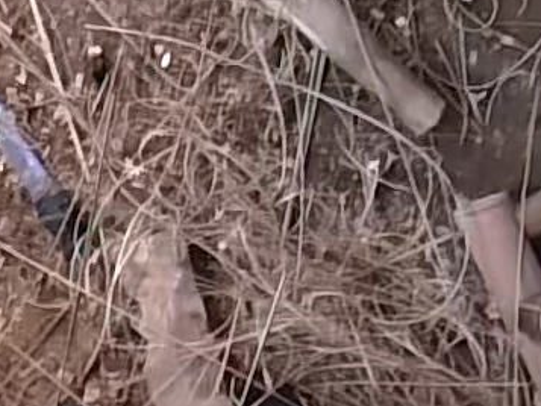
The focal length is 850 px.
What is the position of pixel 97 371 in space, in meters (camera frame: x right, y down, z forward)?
(-0.244, 0.239, 1.192)

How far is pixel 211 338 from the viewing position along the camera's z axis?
119.6cm

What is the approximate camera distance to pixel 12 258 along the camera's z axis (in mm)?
1186

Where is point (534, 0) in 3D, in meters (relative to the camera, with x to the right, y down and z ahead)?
(0.393, -0.303, 1.310)

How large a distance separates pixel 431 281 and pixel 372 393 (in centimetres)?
18.4

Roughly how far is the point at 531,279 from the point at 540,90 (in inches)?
11.47

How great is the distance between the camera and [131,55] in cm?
123.7

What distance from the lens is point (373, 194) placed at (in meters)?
1.28

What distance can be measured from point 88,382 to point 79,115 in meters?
0.38

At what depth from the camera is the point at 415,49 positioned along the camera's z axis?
130.4 cm

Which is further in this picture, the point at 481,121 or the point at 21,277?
the point at 481,121

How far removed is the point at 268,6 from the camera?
4.070ft

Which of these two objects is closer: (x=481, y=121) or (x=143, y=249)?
(x=143, y=249)

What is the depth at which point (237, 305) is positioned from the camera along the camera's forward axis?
121.3 centimetres

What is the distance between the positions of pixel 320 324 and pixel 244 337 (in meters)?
0.11

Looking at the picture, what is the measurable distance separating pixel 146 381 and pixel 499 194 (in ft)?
1.87

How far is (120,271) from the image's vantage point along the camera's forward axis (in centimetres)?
118.1

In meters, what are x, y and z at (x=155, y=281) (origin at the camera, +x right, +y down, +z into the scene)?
(-0.162, 0.110, 1.188)

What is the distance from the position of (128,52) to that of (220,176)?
0.23 m

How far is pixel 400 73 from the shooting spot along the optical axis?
124.8 cm
